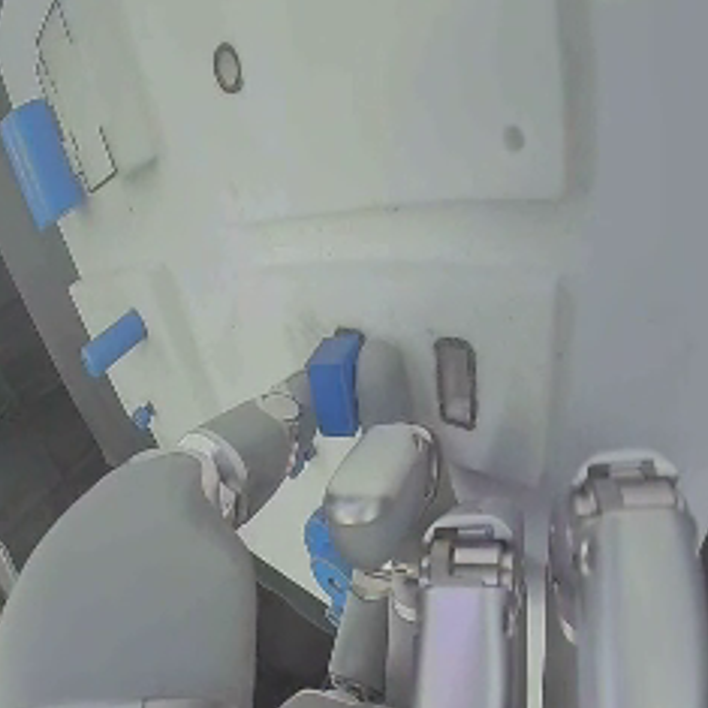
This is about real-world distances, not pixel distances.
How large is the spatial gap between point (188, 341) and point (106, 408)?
1.042 feet

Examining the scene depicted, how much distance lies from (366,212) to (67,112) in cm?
16.0

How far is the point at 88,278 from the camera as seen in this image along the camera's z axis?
0.26m

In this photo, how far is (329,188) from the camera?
0.365 ft

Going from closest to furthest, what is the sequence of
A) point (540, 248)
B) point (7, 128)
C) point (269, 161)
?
point (540, 248) → point (269, 161) → point (7, 128)

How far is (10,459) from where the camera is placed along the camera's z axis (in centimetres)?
84.7

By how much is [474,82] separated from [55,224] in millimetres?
341

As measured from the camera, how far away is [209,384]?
218mm

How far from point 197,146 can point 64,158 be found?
0.13 m

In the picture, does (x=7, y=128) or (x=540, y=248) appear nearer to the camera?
(x=540, y=248)

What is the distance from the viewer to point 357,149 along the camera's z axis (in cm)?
10.1

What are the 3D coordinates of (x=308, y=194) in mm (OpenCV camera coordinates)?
(-12, -37, 116)

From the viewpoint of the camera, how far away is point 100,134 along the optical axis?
0.14 metres

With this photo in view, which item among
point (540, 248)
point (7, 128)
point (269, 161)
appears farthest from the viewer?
point (7, 128)

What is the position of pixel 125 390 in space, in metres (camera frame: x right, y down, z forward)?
(-0.180, 0.017, 0.289)

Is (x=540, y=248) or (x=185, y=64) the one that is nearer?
(x=540, y=248)

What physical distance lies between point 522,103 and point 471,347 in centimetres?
5.0

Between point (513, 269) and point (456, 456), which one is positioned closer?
point (513, 269)

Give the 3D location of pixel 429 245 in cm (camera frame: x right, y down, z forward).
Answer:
(2.0, -2.3, 10.8)

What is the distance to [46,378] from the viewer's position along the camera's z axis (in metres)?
0.94

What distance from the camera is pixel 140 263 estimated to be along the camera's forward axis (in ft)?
0.69

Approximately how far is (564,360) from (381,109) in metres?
0.07

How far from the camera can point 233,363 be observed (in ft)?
0.63
